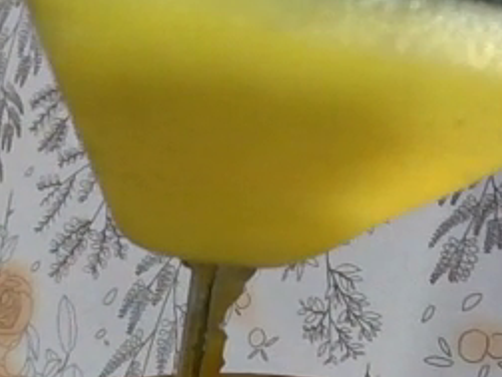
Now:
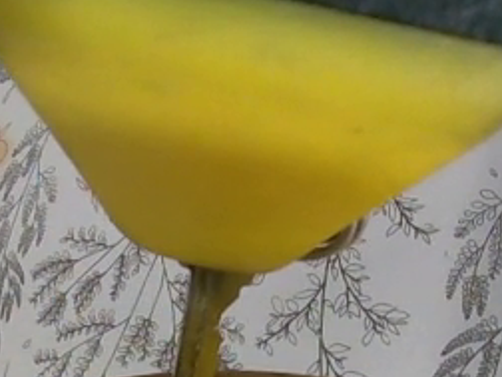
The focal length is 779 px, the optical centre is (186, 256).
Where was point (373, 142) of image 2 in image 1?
moved
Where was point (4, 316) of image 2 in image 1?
[5, 146]
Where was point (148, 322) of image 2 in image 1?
hidden
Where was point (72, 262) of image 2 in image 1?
hidden
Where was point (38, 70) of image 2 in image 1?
moved
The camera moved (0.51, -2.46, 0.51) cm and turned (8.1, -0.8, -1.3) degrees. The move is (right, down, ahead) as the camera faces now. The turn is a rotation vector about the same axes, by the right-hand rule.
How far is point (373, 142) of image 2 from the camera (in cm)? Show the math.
In image 1: it moved, so can't triangulate
Depth by eye ≈ 4.7 cm
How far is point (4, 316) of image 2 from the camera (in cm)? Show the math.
In image 1: (5, 146)
Lens distortion: small
Without the rotation = (5, 146) rotated by (-8.1, 0.8, 1.3) degrees = (19, 253)
Shift in y = 253 - 316 = -63 px
Pixels from centre = 253 - 256 = -3 px
Depth = (focal length · move down - pixels from centre · move ahead) / shift = (779 · (-2.46) - (-3) · 0.51) / (-63) = (-1916.34 - (-1.53)) / (-63) = -1914.81 / (-63) = 30.4 cm
